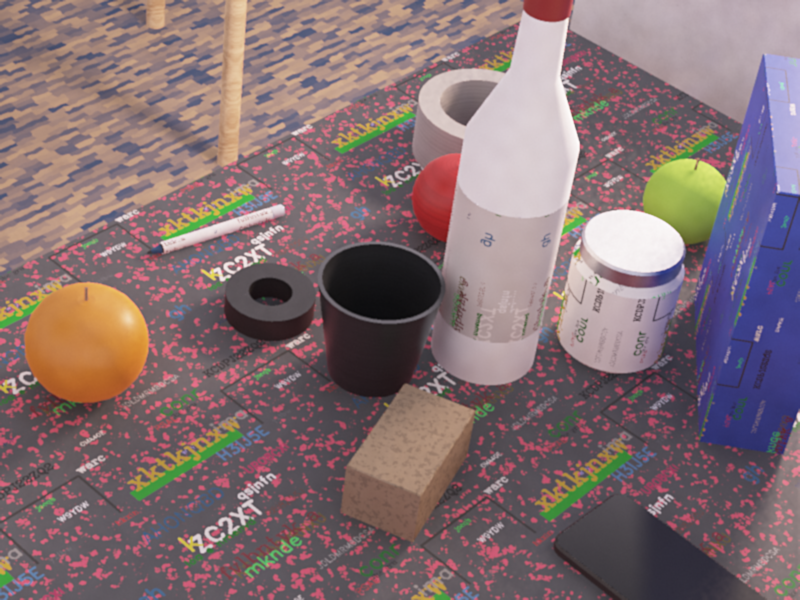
the jar near [621, 292] depth value (cm): 119
foreground pick, the pen near [218, 230] vs the box near [755, 277]: box
range to the cup near [377, 295] (cm): 122
estimated depth of point [578, 425] (cm): 119
point [318, 461] distance from lens (cm): 114
point [103, 252] vs point [659, 530] depth delta (cm): 17
